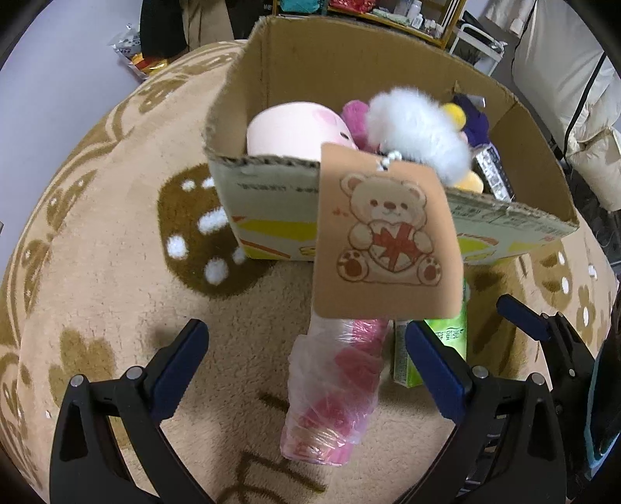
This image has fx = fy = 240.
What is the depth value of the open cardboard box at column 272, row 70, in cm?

Roughly 14.4 centimeters.

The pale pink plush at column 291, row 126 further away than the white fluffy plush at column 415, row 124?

Yes.

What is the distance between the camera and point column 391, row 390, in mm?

Roughly 141 millimeters.

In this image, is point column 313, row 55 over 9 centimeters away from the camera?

Yes.

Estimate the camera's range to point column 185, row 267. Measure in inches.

Roughly 5.9 inches.

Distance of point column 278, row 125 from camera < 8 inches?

Yes.

